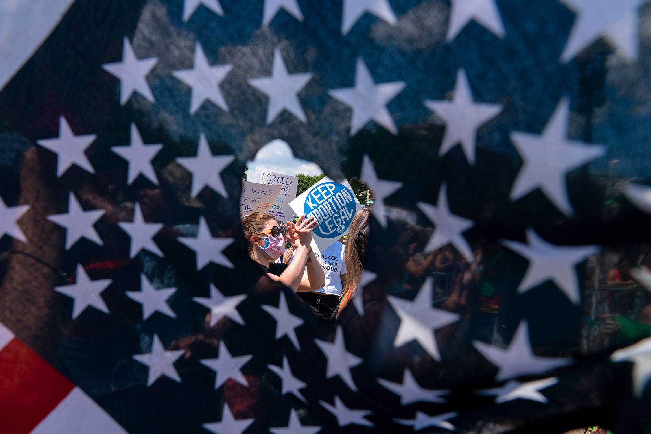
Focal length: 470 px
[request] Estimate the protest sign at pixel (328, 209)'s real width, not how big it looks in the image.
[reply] Around 0.48 m.
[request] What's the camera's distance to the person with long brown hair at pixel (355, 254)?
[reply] Around 2.15 m.
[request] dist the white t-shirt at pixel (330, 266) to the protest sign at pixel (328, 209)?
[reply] Around 0.41 m.
